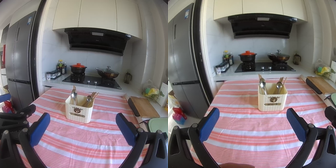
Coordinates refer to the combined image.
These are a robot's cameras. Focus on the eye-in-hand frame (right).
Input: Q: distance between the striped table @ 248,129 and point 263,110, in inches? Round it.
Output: 6in
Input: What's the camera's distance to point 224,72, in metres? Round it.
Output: 0.94m
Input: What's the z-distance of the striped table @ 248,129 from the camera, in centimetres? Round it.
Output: 35cm
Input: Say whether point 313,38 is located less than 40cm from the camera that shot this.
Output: no
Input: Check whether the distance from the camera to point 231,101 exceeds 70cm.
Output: no
